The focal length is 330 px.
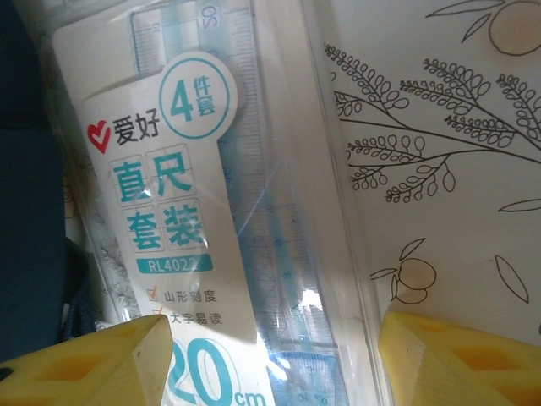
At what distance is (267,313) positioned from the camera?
10.3 cm

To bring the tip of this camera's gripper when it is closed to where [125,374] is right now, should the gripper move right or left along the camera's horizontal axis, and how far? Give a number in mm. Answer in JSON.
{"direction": "left", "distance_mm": 31}

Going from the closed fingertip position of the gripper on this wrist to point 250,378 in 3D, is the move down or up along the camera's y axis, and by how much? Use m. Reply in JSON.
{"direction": "down", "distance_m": 0.024}

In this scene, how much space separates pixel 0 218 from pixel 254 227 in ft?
0.208

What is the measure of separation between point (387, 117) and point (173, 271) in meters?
0.081

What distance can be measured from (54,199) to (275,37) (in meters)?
0.077

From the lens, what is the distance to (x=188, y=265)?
10.7 centimetres

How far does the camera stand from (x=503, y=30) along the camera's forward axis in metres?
0.069

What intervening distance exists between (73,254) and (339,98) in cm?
10.4

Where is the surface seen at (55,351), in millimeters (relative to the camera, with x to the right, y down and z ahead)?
(-47, 32, 70)

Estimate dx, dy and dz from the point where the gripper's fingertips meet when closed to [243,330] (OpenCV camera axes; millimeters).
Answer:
(-11, 6, 14)

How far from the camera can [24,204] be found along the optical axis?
0.086 meters

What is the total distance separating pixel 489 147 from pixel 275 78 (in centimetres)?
5.4

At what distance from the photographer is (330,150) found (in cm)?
8.6

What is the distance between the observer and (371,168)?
3.30 inches

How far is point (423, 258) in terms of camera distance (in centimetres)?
8.5

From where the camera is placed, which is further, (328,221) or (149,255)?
(149,255)

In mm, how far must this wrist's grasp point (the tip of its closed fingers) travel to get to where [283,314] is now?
8

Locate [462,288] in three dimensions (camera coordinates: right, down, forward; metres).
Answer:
(0.049, 0.022, 0.084)

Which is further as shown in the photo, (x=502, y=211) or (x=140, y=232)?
(x=140, y=232)

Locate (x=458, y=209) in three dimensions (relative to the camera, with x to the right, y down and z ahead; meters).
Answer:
(0.045, 0.002, 0.080)

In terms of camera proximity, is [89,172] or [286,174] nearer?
[286,174]

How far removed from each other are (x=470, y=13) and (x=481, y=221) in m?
0.047

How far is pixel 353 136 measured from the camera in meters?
0.083

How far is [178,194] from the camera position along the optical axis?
0.335ft
